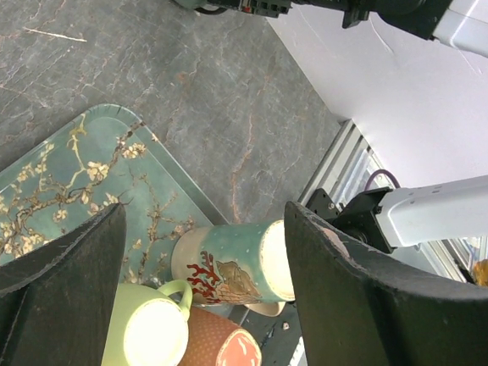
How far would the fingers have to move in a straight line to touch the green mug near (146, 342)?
18.2 cm
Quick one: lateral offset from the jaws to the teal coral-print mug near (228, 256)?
2.2 cm to the right
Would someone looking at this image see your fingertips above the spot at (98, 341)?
Yep
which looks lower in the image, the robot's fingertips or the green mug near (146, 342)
The green mug near (146, 342)
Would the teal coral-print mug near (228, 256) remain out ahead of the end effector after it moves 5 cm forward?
Yep
